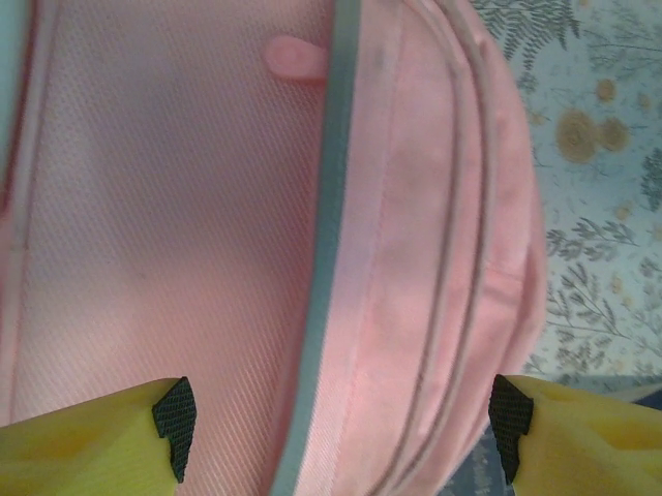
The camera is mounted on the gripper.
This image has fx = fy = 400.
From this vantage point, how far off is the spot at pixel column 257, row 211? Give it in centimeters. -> 13.6 centimetres.
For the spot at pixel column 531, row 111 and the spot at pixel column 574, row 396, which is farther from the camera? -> The spot at pixel column 531, row 111.
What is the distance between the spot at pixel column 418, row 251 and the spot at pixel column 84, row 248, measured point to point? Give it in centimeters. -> 11.4 centimetres.
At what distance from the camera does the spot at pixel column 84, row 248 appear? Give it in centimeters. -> 12.6 centimetres.
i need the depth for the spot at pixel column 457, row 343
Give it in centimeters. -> 18.6 centimetres.
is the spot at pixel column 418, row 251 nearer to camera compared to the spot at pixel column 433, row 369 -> Yes.
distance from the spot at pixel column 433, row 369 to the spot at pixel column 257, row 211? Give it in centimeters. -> 10.5 centimetres.
